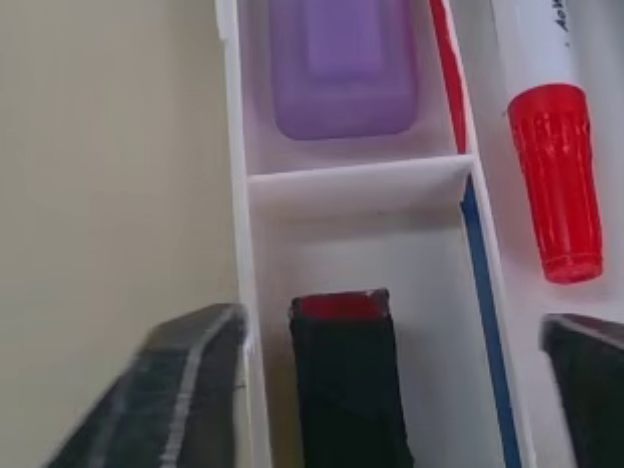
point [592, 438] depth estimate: 81 mm
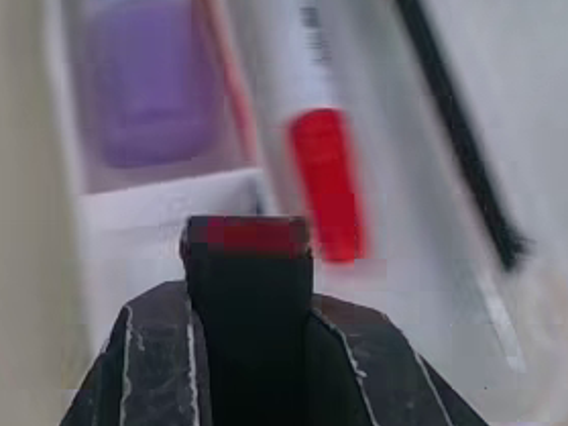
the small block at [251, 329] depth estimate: 85 mm
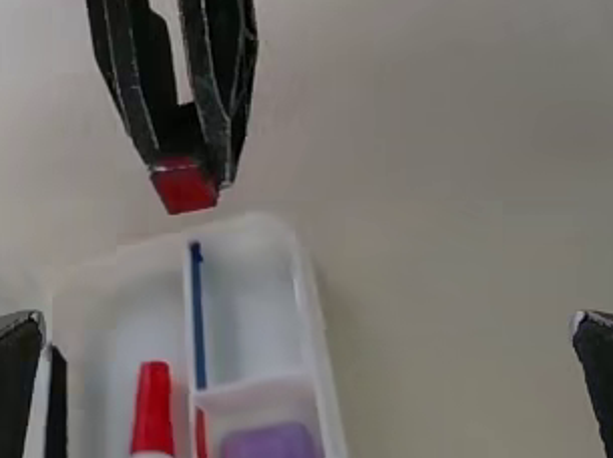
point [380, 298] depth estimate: 247 mm
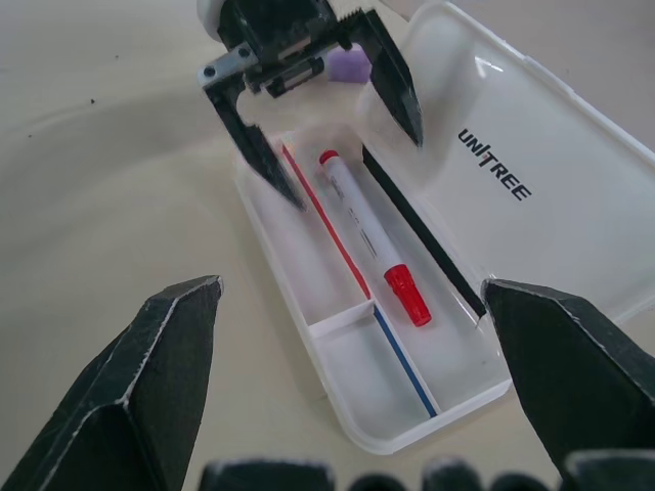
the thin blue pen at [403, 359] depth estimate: 191 mm
